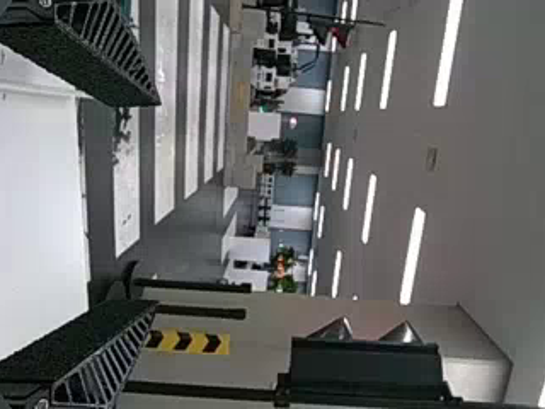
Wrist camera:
What is the depth value of the point at (530, 264), in centimetres?
229 centimetres
Which is farther from the spot the photo was taken from, the point at (96, 220) or the point at (227, 118)?
the point at (227, 118)
The point at (389, 244) to the point at (121, 144), how far, in centimetres?
399 centimetres
If you measured straight from the point at (96, 220) to the point at (281, 40) with a ruler, what would you get, in centimetres?
825 centimetres
What is the Euclidean distance between the point at (227, 118) and the point at (530, 264), in centimetres?
517 centimetres
How far back from the lens is the point at (389, 244), in centimetres?
525 centimetres
Compare the point at (111, 111) with the point at (281, 40): which one is closer to the camera?
the point at (111, 111)
